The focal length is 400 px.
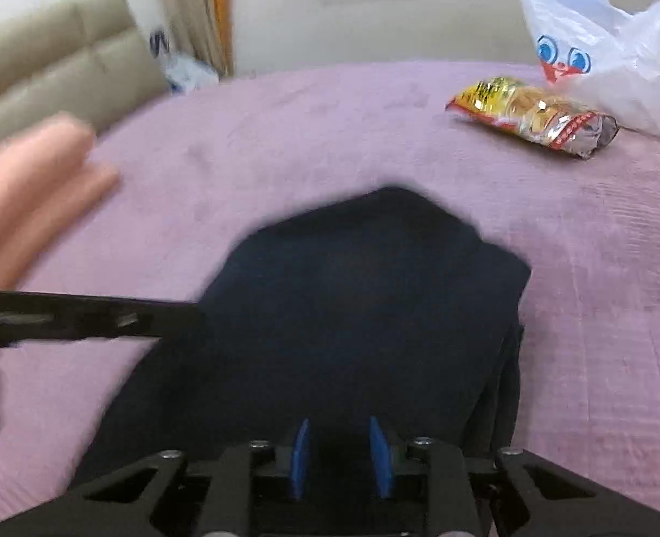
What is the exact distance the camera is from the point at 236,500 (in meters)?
0.062

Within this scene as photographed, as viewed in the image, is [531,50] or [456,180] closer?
[456,180]

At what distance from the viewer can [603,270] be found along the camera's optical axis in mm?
310

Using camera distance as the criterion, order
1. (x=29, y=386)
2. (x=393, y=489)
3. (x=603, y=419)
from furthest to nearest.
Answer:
(x=29, y=386)
(x=603, y=419)
(x=393, y=489)

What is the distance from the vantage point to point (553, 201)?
404 millimetres

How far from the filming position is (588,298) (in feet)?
0.950

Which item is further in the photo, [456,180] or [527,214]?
[456,180]

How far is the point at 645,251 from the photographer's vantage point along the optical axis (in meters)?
0.318

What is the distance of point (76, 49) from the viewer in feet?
3.631

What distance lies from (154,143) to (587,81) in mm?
951

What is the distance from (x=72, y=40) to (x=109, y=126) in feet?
1.304

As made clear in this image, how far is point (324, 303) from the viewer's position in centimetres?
17.4

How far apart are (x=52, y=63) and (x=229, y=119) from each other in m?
0.846

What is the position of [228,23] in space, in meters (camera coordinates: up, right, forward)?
(1.268, -0.514, 1.742)

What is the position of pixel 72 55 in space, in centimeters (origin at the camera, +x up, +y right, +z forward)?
(81.9, -92.8, 109.8)

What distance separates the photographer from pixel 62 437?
0.928 feet

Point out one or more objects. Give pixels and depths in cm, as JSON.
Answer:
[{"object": "snack packet", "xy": [531, 116], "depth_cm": 49.6}, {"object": "bed", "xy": [633, 382], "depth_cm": 22.1}, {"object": "white plastic bag", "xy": [613, 57], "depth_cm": 57.0}, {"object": "navy garment", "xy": [363, 328], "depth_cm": 16.6}]

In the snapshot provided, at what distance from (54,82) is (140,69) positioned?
1.303 ft
